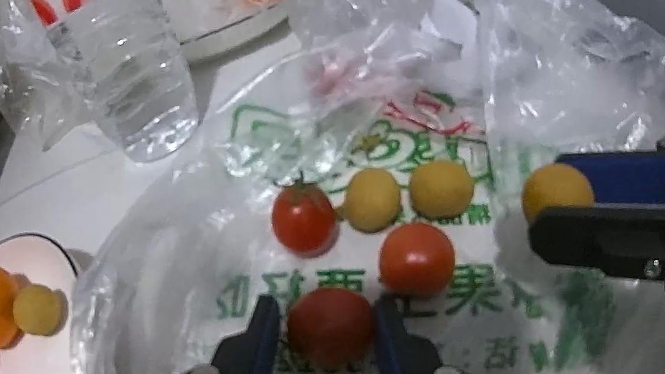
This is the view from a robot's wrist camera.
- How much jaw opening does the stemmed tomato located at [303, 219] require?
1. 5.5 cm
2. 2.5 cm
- 2
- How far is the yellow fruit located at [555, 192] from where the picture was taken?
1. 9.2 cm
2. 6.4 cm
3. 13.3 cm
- 1
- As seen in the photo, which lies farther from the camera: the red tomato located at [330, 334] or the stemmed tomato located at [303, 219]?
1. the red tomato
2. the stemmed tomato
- 2
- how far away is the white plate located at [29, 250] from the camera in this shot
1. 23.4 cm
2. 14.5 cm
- 2
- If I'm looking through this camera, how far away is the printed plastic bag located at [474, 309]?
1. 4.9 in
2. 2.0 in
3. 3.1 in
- 1
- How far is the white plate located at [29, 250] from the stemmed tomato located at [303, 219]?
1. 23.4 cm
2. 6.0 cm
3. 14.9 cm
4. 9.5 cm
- 3
